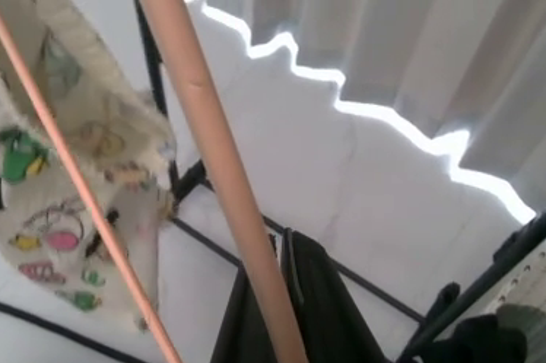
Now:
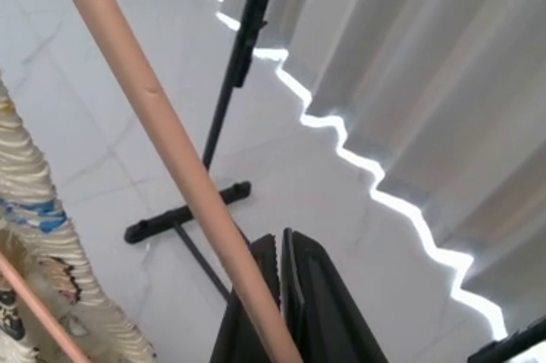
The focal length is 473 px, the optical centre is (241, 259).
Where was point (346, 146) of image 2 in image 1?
[300, 62]
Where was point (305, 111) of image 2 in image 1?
[250, 43]
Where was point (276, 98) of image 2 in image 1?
[217, 39]
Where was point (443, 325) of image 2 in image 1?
[465, 210]
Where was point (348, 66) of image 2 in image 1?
out of view
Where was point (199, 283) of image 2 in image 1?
[210, 262]
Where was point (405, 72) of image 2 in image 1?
out of view
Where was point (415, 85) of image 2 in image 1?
out of view
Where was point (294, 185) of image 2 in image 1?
[267, 124]
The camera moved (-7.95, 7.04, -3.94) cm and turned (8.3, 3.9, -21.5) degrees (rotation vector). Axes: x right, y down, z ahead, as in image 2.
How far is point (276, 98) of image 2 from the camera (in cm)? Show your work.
In image 1: (217, 39)
Lens distortion: small
Without the rotation = (217, 39) rotated by (-8.3, -3.9, 21.5) degrees = (253, 116)
Disparity in x = 253 − 276 = -23 px
Pixels from centre = 253 − 241 = 12 px
Depth = (focal length × move right − pixels from centre × move ahead) ÷ disparity = (473 × (-7.95) − 12 × (-3.94)) ÷ (-23) = (-3760.35 − (-47.28)) ÷ (-23) = -3713.07 ÷ (-23) = 161.4 cm
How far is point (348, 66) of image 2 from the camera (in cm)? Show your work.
In image 1: out of view, so can't triangulate
Depth ≈ 120.9 cm
